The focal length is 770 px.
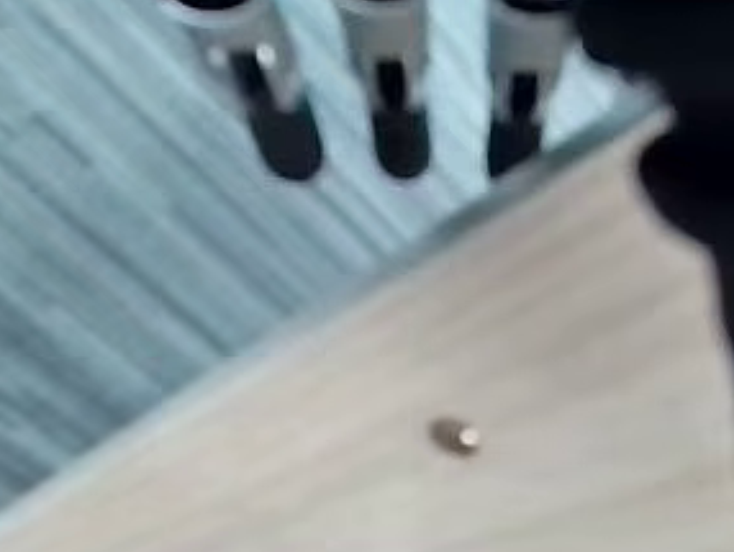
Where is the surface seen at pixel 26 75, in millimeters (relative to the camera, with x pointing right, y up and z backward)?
(-331, 198, -877)

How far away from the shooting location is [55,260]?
802 mm

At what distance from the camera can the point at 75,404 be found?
75.1 centimetres

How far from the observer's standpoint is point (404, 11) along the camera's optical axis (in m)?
0.14

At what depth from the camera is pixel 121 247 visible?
85.5 cm

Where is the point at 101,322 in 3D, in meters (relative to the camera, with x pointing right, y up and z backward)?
(-0.247, -0.046, -0.802)

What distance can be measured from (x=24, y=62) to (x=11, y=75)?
2.4 cm

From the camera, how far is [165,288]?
0.86 meters

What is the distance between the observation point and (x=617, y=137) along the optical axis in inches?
3.96

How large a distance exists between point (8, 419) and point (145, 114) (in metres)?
0.39

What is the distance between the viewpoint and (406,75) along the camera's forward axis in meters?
0.17

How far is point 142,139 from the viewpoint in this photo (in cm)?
93.6

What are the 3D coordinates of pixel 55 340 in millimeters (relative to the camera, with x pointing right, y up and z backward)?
(-275, -60, -767)

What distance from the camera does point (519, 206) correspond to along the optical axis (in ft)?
0.37
